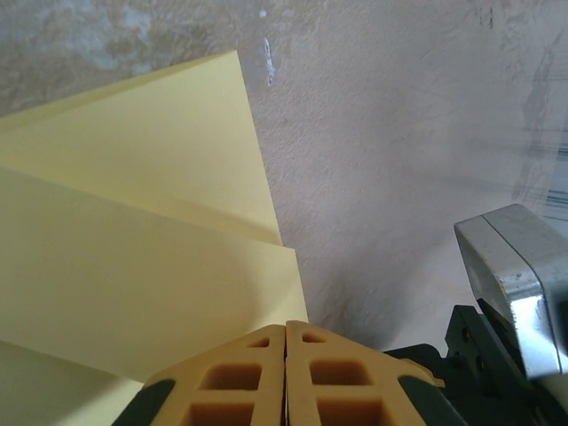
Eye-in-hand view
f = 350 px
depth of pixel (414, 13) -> approx. 6 in
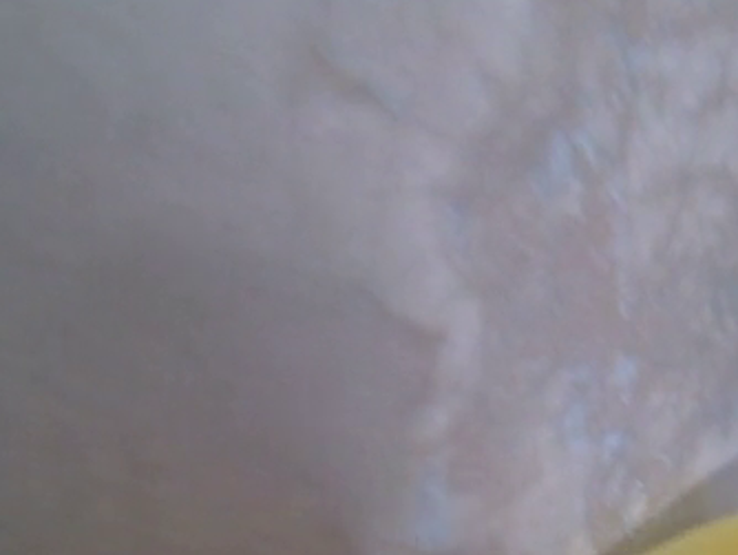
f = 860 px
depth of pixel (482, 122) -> approx. 3 in
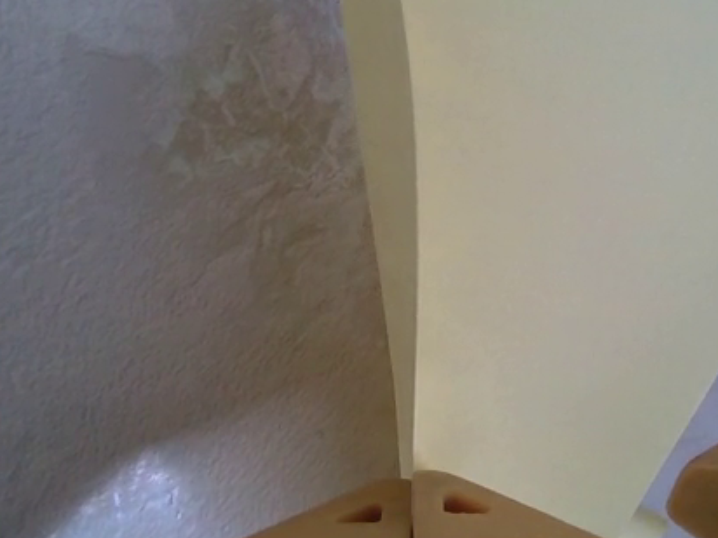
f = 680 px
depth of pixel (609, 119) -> approx. 5 in
